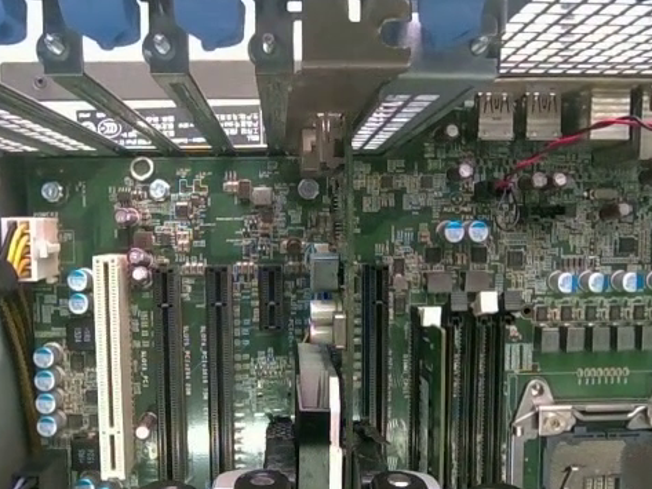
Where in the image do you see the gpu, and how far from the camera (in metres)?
(316, 435), 0.123 metres

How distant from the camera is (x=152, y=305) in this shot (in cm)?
21.0

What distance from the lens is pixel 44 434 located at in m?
0.201

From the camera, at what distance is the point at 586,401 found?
225 mm

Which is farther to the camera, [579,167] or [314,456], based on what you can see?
[579,167]

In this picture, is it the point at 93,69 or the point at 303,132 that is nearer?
the point at 93,69

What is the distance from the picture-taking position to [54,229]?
20.3 cm

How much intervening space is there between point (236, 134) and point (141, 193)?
0.054 m

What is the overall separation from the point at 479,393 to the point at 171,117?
0.520 feet

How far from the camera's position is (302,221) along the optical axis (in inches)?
8.47

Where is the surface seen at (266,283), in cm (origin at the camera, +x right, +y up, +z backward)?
(-2.3, -1.5, -21.1)

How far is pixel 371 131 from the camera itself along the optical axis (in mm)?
166

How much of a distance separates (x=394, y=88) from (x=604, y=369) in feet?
0.558

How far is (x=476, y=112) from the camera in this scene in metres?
0.208

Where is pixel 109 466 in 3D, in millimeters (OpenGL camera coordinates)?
(-82, -84, -197)

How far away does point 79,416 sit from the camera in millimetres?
208

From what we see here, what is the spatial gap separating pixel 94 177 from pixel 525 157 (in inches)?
6.66

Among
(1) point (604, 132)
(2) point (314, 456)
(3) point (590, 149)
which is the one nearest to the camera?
(2) point (314, 456)
